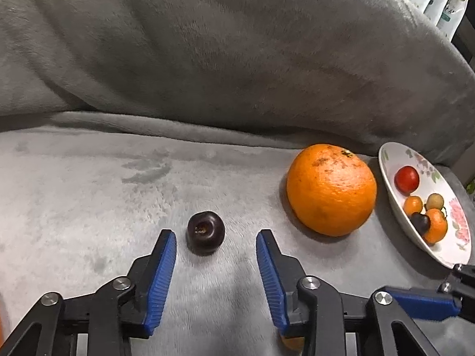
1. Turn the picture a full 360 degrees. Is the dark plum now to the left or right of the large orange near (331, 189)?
Left
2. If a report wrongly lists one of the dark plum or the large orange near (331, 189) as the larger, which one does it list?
The dark plum
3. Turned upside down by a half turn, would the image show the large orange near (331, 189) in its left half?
Yes
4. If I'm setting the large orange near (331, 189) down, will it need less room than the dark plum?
No
